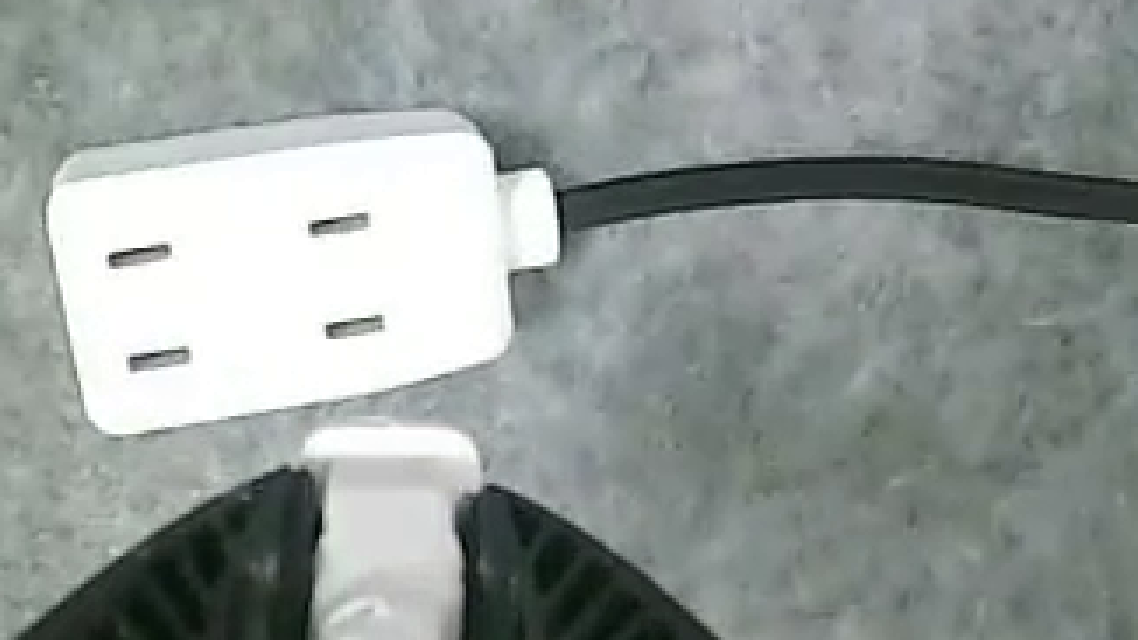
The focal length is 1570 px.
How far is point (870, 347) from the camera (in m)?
0.208
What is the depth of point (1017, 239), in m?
0.207
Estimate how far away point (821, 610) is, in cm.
21.7
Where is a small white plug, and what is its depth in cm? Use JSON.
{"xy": [393, 484], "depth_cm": 12.9}
